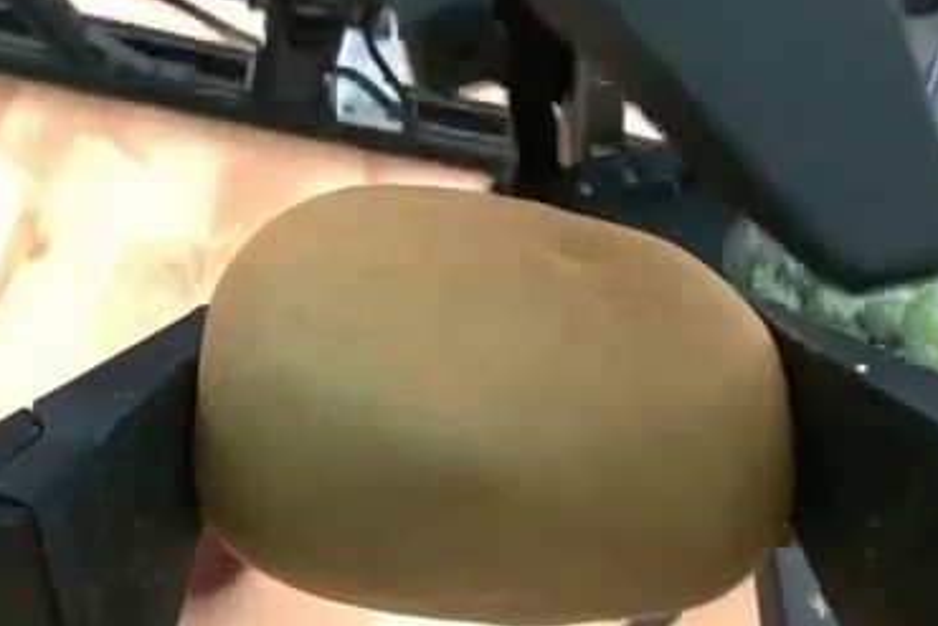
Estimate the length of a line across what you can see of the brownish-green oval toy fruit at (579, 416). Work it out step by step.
Real size ~ 6.4 cm
Endpoints: (200, 381), (790, 436)
Apparent size = sqrt((790 - 200)**2 + (436 - 381)**2) = 593 px
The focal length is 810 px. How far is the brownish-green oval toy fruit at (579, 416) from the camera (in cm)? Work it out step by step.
Distance from the camera = focal length * real size / apparent size = 810 * 6.4 / 593 = 8.7 cm
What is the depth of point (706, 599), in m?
0.09
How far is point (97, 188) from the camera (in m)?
0.48
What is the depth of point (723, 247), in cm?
17.3
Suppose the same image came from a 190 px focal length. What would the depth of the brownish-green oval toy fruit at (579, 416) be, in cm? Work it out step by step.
Distance from the camera = focal length * real size / apparent size = 190 * 6.4 / 593 = 2.1 cm
